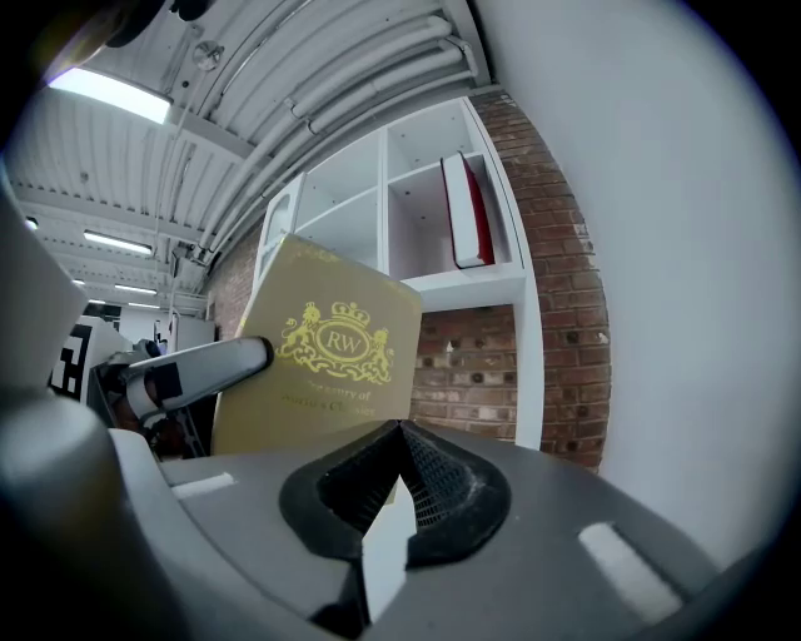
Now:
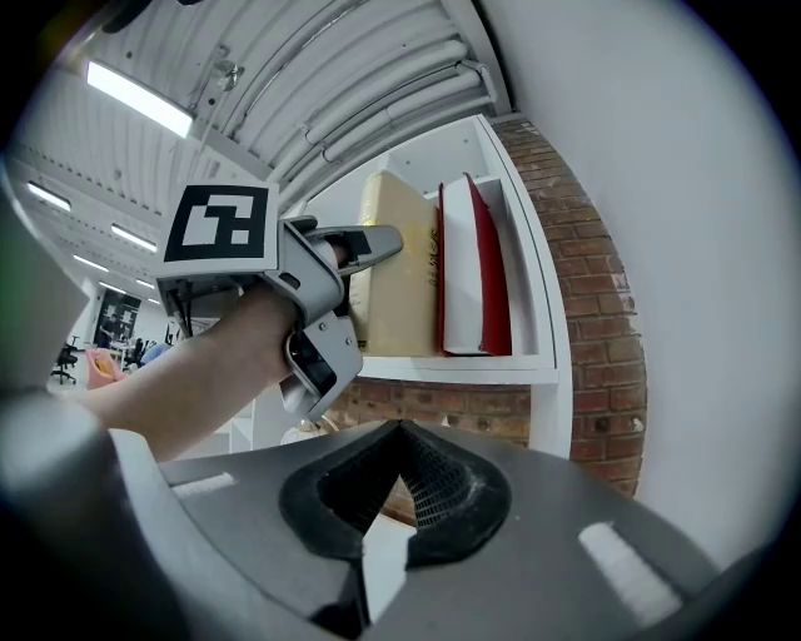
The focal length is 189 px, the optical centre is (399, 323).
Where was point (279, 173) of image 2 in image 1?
[263, 149]
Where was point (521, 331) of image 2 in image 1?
[502, 260]
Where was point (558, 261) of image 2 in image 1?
[529, 215]
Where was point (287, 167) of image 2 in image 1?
[270, 143]
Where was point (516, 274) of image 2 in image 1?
[496, 223]
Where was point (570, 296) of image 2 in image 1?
[539, 241]
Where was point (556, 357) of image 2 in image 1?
[523, 264]
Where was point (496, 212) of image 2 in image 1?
[480, 179]
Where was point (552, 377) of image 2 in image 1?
[522, 274]
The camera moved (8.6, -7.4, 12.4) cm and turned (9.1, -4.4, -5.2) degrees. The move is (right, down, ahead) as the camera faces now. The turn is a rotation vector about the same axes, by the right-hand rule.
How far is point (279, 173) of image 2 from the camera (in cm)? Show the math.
Match in image 1: (263, 149)
Lens distortion: too large to triangulate
Depth by eye ≈ 101.9 cm
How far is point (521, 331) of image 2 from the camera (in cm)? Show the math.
Match in image 1: (502, 260)
Lens distortion: too large to triangulate
Depth by eye ≈ 28.4 cm
